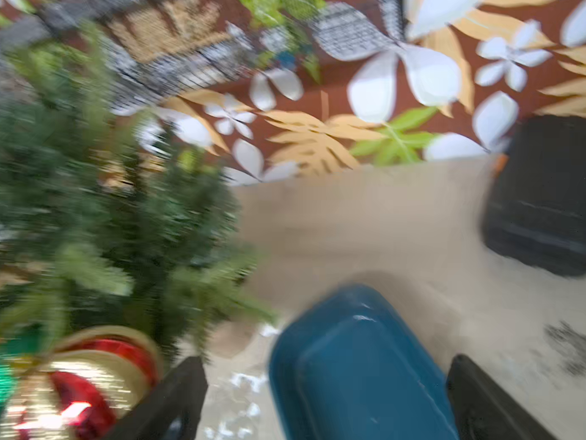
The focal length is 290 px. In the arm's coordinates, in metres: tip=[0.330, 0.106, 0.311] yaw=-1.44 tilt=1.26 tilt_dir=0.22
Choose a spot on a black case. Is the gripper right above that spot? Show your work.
Black case: pixel (547, 223)
Where the gripper would land: below the image
Error right in the image ≈ 0.218 m
Error up in the image ≈ 0.206 m
Image right, in the arm's axes = (cos(yaw), sin(yaw)) = (cos(-1.44), sin(-1.44)) = (0.130, -0.991)
Image up, in the arm's axes = (-sin(yaw), cos(yaw)) = (0.991, 0.130)
Move = error right · image right + error up · image up = 0.218 · (0.130, -0.991) + 0.206 · (0.991, 0.130) = (0.232, -0.189) m
Goal = tip + move = (0.330, 0.106) + (0.232, -0.189) = (0.562, -0.083) m
Distance to move = √(0.232² + (-0.189)²) = 0.299 m
Lined up (within 0.02 m)? 0.299 ≥ 0.02, so no
